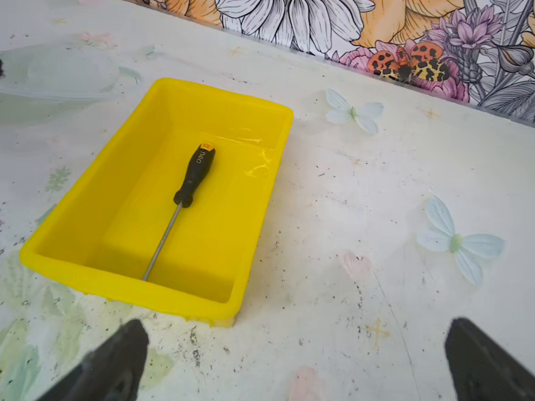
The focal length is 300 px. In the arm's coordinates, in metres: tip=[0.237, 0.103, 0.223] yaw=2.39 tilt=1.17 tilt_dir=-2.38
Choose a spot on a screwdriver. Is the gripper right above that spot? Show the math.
Screwdriver: at (193, 175)
Going straight down, the gripper lands at: (262, 397)
Gap right in the picture ≈ -0.095 m
Gap up in the picture ≈ 0.200 m
Picture right, in the arm's axes = (cos(yaw), sin(yaw)) = (cos(2.39), sin(2.39)) = (-0.731, 0.683)
Picture up, in the arm's axes = (-sin(yaw), cos(yaw)) = (-0.683, -0.731)
Move = gap right × picture right + gap up × picture up = -0.095 × (-0.731, 0.683) + 0.200 × (-0.683, -0.731) = (-0.067, -0.211) m
New position = tip + move = (0.237, 0.103) + (-0.067, -0.211) = (0.170, -0.108) m
Distance to move = √((-0.067)² + (-0.211)²) = 0.221 m
Lined up (within 0.02 m)? 0.221 ≥ 0.02, so no
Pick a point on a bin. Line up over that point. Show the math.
Bin: at (125, 284)
Going straight down, the gripper lands at: (262, 397)
Gap right in the picture ≈ -0.111 m
Gap up in the picture ≈ 0.062 m
Picture right, in the arm's axes = (cos(yaw), sin(yaw)) = (cos(2.39), sin(2.39)) = (-0.731, 0.683)
Picture up, in the arm's axes = (-sin(yaw), cos(yaw)) = (-0.683, -0.731)
Move = gap right × picture right + gap up × picture up = -0.111 × (-0.731, 0.683) + 0.062 × (-0.683, -0.731) = (0.039, -0.121) m
New position = tip + move = (0.237, 0.103) + (0.039, -0.121) = (0.276, -0.018) m
Distance to move = √(0.039² + (-0.121)²) = 0.127 m
Lined up before moving (within 0.02 m)? 0.127 ≥ 0.02, so no
